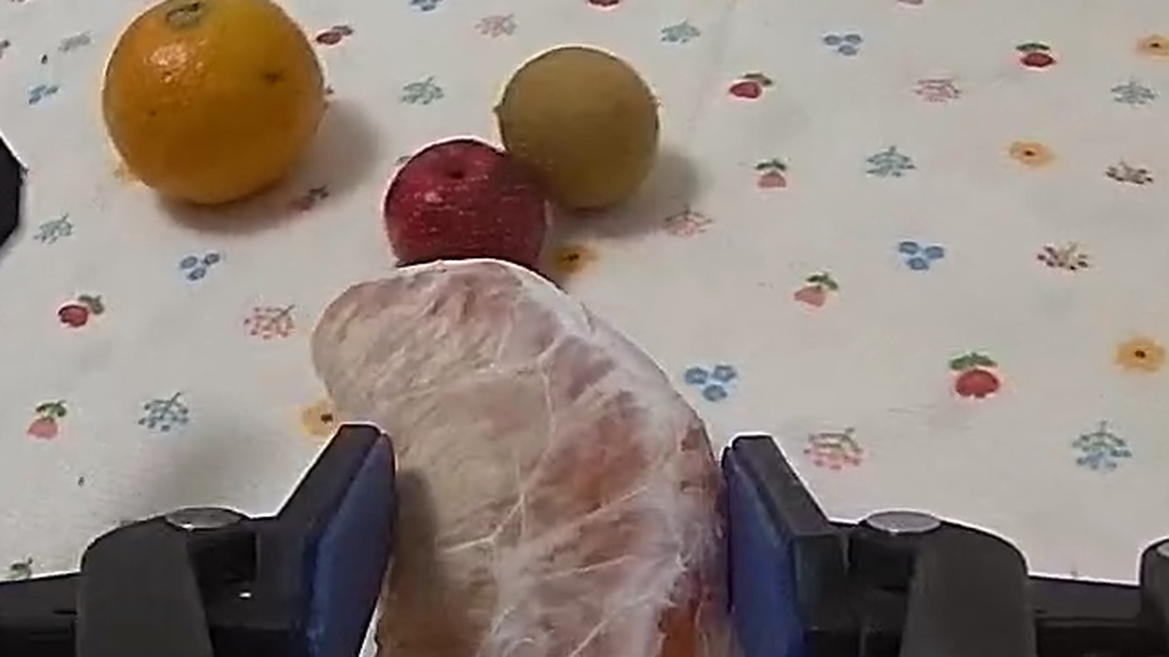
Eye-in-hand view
When pixel columns are numbered from the right, which object has the smaller column index, the brown kiwi-like fruit at [578, 124] or the orange at [212, 93]?
(A) the brown kiwi-like fruit (B) the orange
A
Working up from the photo's lower edge, would the peeled pomelo segment be met later than the brown kiwi-like fruit at [578, 124]?
(A) yes (B) no
B
Which of the brown kiwi-like fruit at [578, 124] or the peeled pomelo segment survives longer if the picture is cropped downward from its top?
(A) the peeled pomelo segment (B) the brown kiwi-like fruit
A
Which way do you tap the brown kiwi-like fruit at [578, 124], right or left in this view, to open the gap between it and the orange at [212, 93]?
(A) right (B) left
A
